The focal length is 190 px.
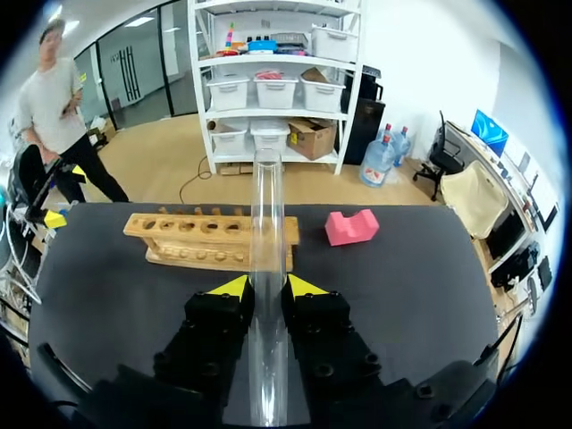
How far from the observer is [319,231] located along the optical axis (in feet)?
1.046

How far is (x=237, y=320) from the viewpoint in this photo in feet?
0.226

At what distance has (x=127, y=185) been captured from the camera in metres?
1.585

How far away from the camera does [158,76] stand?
7.344ft

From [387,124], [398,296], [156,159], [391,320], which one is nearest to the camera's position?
[391,320]

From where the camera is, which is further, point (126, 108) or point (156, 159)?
point (126, 108)

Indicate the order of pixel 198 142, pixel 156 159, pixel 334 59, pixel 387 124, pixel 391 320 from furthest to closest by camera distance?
pixel 198 142 → pixel 156 159 → pixel 387 124 → pixel 334 59 → pixel 391 320

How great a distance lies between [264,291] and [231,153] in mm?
1572

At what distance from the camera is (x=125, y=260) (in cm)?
25.7

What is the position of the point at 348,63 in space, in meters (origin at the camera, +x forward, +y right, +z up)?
(0.926, 0.503, 0.977)

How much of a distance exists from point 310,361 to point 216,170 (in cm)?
173.0

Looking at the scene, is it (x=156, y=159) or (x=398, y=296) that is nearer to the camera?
(x=398, y=296)

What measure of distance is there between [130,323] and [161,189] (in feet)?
5.336

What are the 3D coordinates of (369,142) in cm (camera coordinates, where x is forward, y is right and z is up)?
(156.5, 91.6, 62.7)

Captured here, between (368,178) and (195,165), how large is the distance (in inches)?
65.23

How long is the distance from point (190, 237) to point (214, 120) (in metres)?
1.317

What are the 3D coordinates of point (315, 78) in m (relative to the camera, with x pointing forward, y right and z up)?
(1.200, 0.323, 1.018)

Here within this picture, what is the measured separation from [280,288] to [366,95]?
1.828 metres

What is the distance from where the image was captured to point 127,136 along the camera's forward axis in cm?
246.5

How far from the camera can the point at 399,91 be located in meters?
1.360

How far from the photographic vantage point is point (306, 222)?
0.332m

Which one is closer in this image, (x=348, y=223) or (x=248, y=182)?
(x=348, y=223)

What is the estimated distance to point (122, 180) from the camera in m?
1.637
